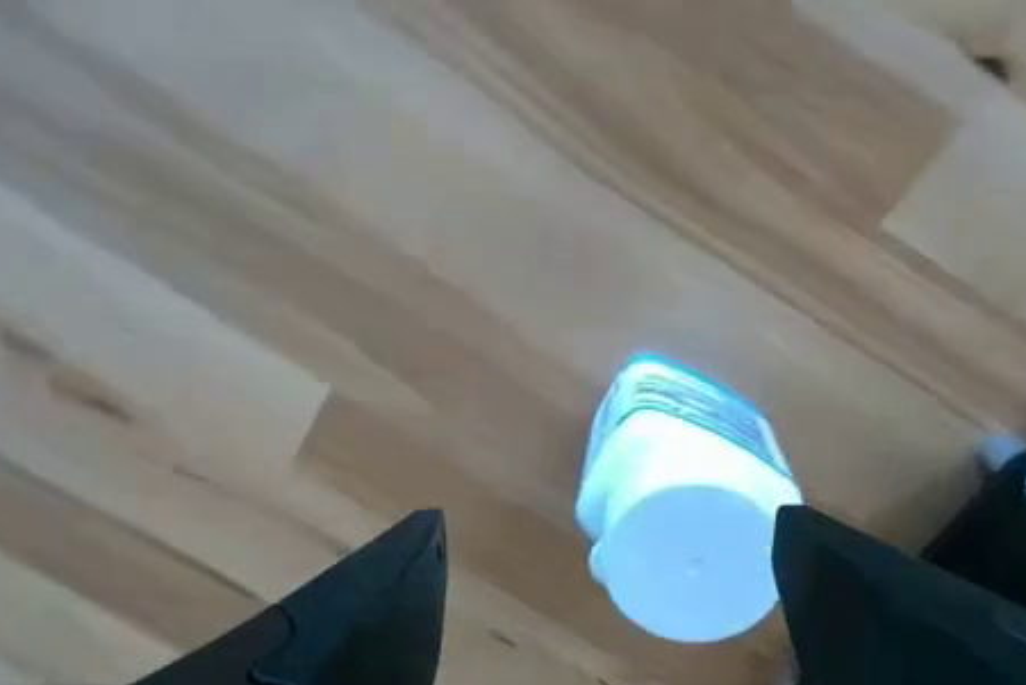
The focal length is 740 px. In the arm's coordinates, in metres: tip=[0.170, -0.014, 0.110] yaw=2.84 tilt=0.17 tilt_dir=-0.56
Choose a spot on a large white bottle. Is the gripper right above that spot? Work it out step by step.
Large white bottle: pixel (681, 506)
Spot straight below the gripper: (643, 391)
Error right in the image: about 0.009 m
Error up in the image: about -0.013 m
Image right, in the arm's axes = (cos(yaw), sin(yaw)) = (cos(2.84), sin(2.84)) = (-0.955, 0.297)
Image up, in the arm's axes = (-sin(yaw), cos(yaw)) = (-0.297, -0.955)
Move = error right * image right + error up * image up = 0.009 * (-0.955, 0.297) + (-0.013) * (-0.297, -0.955) = (-0.005, 0.015) m
Target = tip + move = (0.170, -0.014) + (-0.005, 0.015) = (0.165, 0.001) m
Length of the move = sqrt((-0.005)^2 + 0.015^2) = 0.016 m
Lined up (within 0.02 m)? 0.016 < 0.02, so yes
